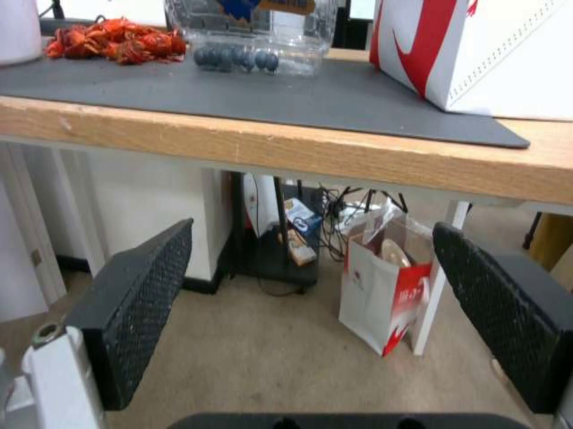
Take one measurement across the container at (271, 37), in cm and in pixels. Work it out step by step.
True span ≈ 20.2 cm
Edge pixels: (184, 37), (332, 37)
Apparent span = 332 - 184 = 148 px
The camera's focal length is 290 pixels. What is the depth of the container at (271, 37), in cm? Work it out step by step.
Distance = focal length × true span / apparent span = 290 × 20.2 / 148 = 39.6 cm
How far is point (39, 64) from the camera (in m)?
0.391
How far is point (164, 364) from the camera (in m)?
1.031
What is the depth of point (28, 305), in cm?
111.2
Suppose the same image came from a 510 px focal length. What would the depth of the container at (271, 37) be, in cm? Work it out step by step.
Distance = focal length × true span / apparent span = 510 × 20.2 / 148 = 69.6 cm
